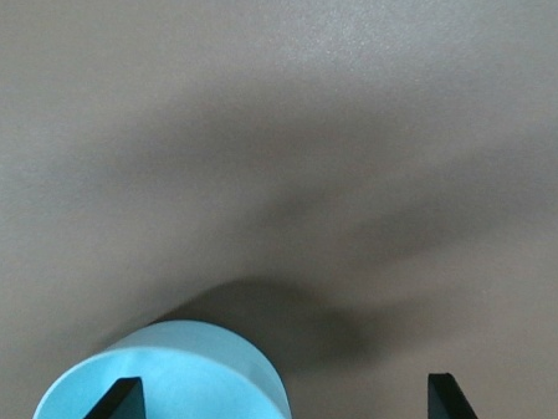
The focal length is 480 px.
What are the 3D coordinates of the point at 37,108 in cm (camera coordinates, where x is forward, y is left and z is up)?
(22.3, 10.7, 4.5)

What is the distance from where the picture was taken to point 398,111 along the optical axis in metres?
0.202

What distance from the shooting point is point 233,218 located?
0.225m

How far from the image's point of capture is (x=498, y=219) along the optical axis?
0.209 m

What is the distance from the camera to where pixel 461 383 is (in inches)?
9.24

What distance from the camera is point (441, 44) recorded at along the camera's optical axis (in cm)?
19.3

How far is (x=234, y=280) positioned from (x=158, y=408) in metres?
0.086

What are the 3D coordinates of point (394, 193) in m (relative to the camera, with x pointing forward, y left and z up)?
(0.212, -0.052, 0.007)

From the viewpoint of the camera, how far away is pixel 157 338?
0.703 ft

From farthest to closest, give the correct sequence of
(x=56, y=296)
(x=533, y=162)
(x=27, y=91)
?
1. (x=56, y=296)
2. (x=27, y=91)
3. (x=533, y=162)

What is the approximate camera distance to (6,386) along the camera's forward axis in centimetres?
26.8

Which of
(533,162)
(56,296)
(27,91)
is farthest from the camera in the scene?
(56,296)

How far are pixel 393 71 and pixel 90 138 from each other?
137 mm

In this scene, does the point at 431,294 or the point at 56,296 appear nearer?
the point at 431,294

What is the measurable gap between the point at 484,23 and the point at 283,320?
161mm

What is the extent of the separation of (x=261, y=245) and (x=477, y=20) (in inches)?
5.30

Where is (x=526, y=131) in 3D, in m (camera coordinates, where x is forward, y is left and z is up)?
(0.197, -0.106, 0.034)

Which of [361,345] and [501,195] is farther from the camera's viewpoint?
[361,345]

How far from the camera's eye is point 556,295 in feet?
0.707

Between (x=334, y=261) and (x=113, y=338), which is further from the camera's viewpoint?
(x=113, y=338)

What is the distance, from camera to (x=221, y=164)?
8.62 inches

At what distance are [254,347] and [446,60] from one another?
6.29 inches

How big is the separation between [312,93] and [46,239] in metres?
0.145
